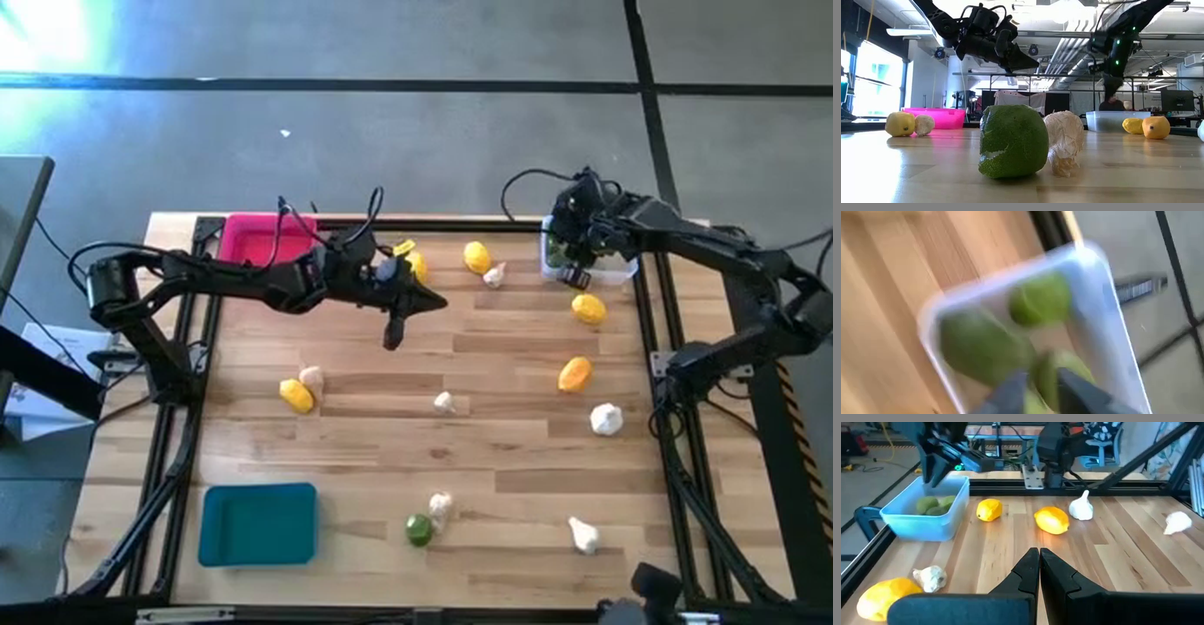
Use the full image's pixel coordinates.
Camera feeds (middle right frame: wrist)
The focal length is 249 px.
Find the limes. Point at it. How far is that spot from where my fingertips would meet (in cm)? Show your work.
Where the fingertips would meet: pixel (1046, 377), depth ~ 10.9 cm
Limes: pixel (1039, 298), depth ~ 17.8 cm
Forward = object depth - fingertip depth = 17.8 - 10.9 = 6.9 cm
Right of the fingertips ~ 0.2 cm
Down from the fingertips ~ -4.5 cm
Distance = sqrt(forward**2 + right**2 + down**2) = sqrt(6.9**2 + 0.2**2 + (-4.5)**2) = 8.2 cm
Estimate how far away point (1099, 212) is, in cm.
128.5
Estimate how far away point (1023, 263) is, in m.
0.216
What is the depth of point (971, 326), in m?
0.153
